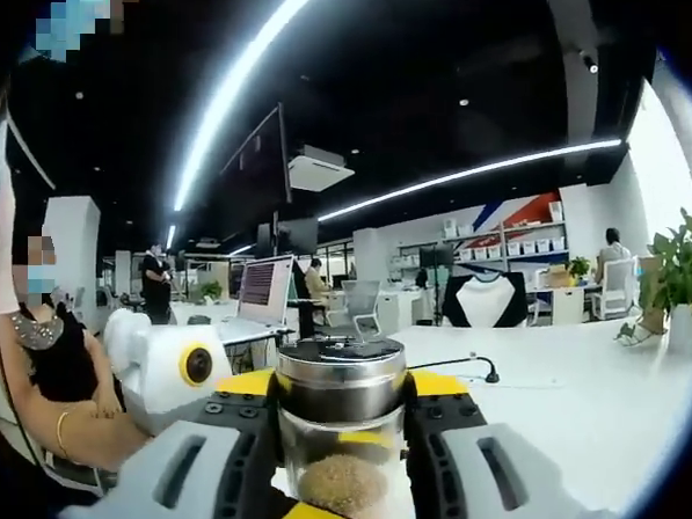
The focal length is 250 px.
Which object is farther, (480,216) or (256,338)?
(480,216)

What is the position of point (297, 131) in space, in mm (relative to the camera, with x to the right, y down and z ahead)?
(-586, -1566, 2651)

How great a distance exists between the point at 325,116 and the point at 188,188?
8.958 ft

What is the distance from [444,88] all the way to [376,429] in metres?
2.77

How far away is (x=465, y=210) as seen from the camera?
5057mm

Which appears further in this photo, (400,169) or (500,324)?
(400,169)

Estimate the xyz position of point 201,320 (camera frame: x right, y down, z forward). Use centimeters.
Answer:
(-55.4, 23.2, 79.8)

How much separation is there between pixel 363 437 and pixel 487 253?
5.29 m

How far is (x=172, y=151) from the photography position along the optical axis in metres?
2.40

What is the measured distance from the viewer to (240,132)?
2.46 metres

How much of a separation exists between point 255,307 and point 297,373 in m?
0.87

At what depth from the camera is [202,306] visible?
2.66 m

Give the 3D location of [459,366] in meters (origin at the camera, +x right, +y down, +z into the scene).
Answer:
(0.323, 0.302, 0.590)

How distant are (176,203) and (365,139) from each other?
3.70m

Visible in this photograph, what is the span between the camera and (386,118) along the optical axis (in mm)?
2505

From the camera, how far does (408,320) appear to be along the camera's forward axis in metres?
3.61

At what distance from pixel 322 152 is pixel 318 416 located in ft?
10.90

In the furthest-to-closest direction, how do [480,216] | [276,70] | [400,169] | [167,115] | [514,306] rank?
1. [480,216]
2. [400,169]
3. [167,115]
4. [276,70]
5. [514,306]

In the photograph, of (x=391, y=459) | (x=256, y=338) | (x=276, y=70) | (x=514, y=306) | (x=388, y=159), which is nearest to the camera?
(x=391, y=459)

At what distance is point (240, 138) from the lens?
2.57m

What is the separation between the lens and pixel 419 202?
536.2 cm

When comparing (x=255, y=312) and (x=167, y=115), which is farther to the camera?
(x=167, y=115)

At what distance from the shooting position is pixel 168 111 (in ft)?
5.70
